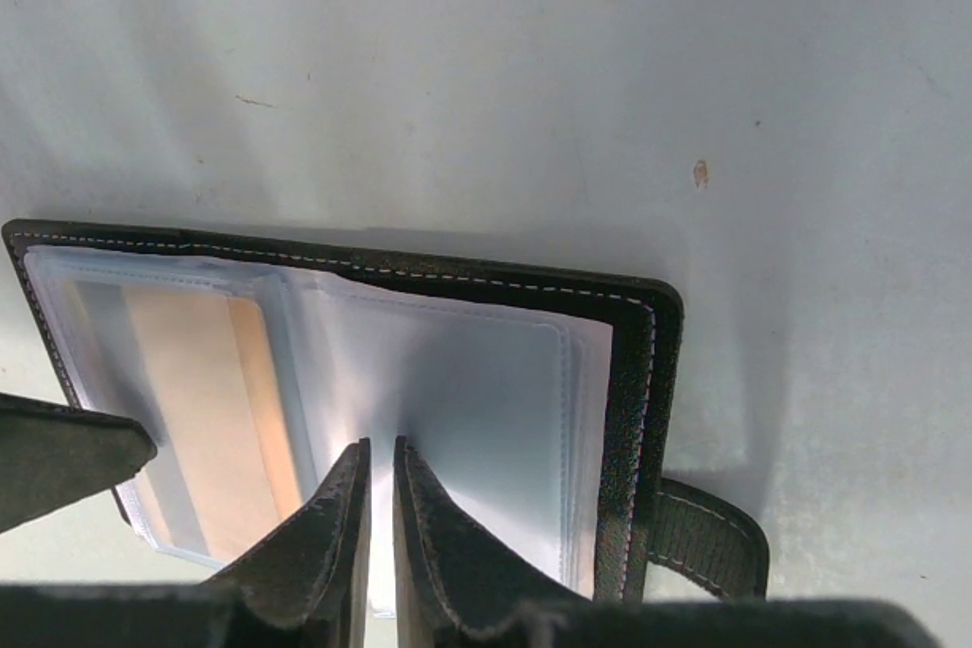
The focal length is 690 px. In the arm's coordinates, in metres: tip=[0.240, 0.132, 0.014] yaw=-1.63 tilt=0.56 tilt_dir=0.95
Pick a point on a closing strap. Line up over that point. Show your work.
Closing strap: pixel (707, 540)
Where the gripper would land: (395, 441)
Offset right in the image: about 0.066 m
Offset up in the image: about 0.004 m
Image right, in the arm's axes = (cos(yaw), sin(yaw)) = (cos(-1.63), sin(-1.63)) = (-0.059, -0.998)
Image up, in the arm's axes = (-sin(yaw), cos(yaw)) = (0.998, -0.059)
Move = offset right * image right + offset up * image up = 0.066 * (-0.059, -0.998) + 0.004 * (0.998, -0.059) = (0.000, -0.066) m
Target = tip + move = (0.240, 0.132) + (0.000, -0.066) = (0.240, 0.066) m
Length of the move = sqrt(0.000^2 + (-0.066)^2) = 0.066 m
Lined up before the move (within 0.02 m)? 0.066 >= 0.02, so no
